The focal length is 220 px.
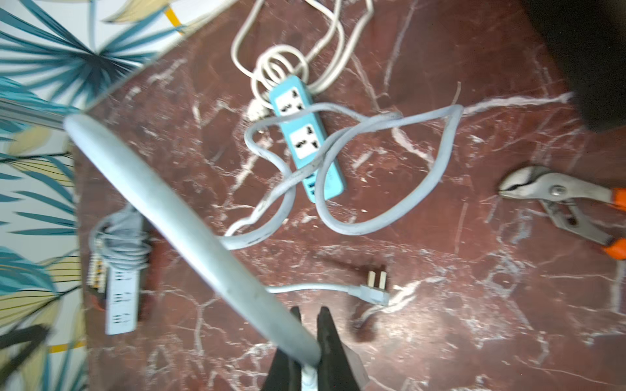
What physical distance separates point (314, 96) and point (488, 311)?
34.2 cm

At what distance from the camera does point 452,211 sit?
26.7 cm

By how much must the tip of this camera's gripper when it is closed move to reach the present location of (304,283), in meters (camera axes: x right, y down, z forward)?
(-0.006, 0.079, 0.239)

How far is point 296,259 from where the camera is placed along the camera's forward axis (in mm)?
341

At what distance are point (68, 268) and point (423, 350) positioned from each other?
2.895 ft

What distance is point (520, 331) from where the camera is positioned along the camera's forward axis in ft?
0.78

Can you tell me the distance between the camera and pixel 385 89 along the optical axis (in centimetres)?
30.2

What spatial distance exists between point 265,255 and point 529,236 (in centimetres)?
34.0

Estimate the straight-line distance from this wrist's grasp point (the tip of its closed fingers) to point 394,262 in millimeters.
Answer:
227

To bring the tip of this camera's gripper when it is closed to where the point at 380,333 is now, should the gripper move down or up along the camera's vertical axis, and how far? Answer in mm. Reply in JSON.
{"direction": "down", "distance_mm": 124}

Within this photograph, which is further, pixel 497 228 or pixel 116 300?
pixel 116 300

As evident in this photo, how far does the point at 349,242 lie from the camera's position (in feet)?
1.02

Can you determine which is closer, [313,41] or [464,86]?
[464,86]

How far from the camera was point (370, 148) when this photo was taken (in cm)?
30.6

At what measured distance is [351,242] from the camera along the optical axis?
310 millimetres

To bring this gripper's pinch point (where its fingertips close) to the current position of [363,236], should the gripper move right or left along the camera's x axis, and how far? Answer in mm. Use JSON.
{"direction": "right", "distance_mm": 77}

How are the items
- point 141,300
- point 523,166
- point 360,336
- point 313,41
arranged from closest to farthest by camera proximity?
point 523,166 → point 360,336 → point 313,41 → point 141,300

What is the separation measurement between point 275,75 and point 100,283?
22.92 inches

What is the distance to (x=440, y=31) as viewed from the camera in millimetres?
280

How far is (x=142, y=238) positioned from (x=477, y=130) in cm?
58.4

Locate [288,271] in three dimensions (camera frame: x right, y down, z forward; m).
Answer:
(-0.031, 0.116, 0.346)

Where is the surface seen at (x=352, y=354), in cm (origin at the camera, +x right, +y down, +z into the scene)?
(4.9, 16.5, 24.0)

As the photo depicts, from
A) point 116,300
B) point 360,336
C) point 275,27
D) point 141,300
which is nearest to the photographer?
point 360,336

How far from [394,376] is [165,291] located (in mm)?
435

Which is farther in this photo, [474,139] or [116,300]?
[116,300]

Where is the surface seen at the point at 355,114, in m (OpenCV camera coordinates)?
(0.068, -0.104, 0.315)

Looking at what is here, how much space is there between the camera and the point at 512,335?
24.1 cm
